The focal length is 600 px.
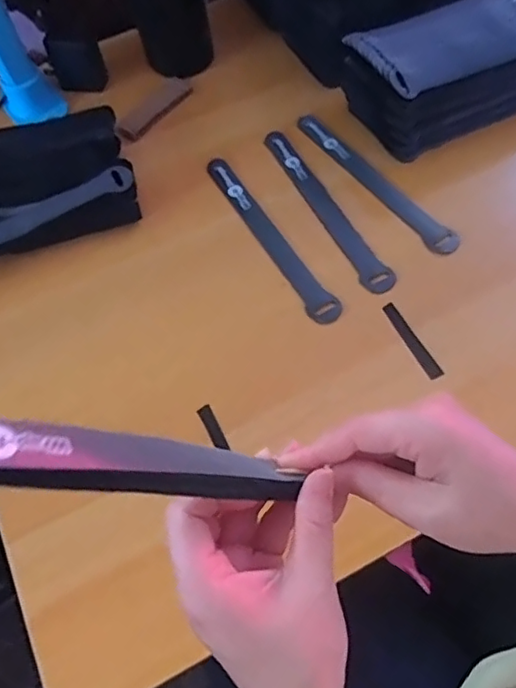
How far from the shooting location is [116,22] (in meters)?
0.699

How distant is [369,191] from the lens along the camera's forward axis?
0.529 metres

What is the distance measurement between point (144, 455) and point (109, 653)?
0.206m

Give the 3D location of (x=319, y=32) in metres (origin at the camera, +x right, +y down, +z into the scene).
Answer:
(0.059, -0.291, 0.557)

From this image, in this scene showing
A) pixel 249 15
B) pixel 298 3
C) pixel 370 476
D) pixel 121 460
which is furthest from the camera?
pixel 249 15

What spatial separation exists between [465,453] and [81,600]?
26.7 centimetres

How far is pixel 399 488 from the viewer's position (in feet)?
0.904

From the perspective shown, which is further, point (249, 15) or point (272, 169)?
point (249, 15)

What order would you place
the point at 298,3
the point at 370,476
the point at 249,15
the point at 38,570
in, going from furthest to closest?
1. the point at 249,15
2. the point at 298,3
3. the point at 38,570
4. the point at 370,476

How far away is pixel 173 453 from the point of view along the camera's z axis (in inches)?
9.70

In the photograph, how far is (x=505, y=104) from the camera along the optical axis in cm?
55.8

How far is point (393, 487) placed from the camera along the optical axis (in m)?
0.277

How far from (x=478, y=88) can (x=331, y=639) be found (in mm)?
477

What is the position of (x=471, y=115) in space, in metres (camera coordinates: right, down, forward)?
(0.200, -0.212, 0.547)

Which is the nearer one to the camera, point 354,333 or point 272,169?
point 354,333

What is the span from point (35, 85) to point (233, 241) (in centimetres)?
29.6

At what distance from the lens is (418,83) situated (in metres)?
0.488

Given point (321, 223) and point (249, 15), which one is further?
point (249, 15)

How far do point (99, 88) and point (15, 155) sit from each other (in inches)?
6.22

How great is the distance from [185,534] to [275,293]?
261 mm

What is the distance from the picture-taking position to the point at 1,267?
535 millimetres

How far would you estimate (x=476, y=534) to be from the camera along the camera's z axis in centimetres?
26.6

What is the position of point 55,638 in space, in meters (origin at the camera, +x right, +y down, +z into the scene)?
(-0.125, 0.184, 0.376)
